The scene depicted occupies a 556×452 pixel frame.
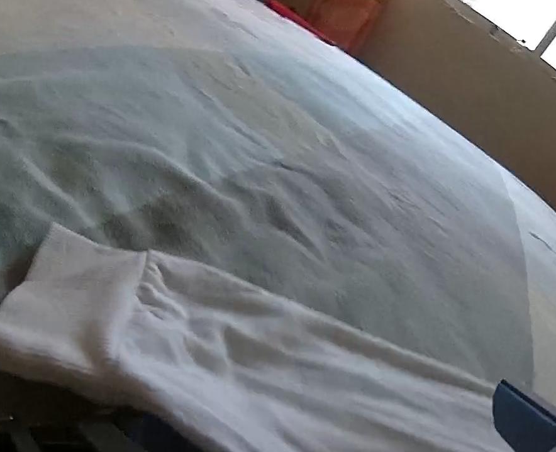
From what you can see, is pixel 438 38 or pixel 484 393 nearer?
pixel 484 393

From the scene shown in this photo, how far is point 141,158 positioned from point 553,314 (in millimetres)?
388

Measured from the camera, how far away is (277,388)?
0.155m

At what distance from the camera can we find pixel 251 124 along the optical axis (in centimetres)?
36.2

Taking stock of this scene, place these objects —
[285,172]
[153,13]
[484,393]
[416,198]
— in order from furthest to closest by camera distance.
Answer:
[153,13]
[416,198]
[285,172]
[484,393]

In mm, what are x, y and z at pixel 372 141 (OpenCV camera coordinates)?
(105, -98, 520)

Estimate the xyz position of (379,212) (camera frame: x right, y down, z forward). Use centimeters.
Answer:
(7.7, -1.0, 35.1)

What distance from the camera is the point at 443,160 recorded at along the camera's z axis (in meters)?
0.673

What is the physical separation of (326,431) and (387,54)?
7.724ft

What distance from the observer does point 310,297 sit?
217 mm

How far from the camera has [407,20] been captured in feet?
7.103

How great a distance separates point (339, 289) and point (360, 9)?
219.3cm

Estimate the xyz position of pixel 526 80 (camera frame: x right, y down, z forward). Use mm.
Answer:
(1198, -759, 2018)

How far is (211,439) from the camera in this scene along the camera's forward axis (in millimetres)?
111

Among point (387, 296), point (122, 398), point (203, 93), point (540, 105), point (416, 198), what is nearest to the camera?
point (122, 398)

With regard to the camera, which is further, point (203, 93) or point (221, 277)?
point (203, 93)

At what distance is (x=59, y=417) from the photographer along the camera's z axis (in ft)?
0.351

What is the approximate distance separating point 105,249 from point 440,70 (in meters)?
2.319

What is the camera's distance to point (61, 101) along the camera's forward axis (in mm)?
246

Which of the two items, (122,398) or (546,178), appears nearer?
(122,398)

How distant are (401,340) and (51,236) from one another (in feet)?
0.557

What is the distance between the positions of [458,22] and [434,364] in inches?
91.22

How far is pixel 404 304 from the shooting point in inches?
10.19
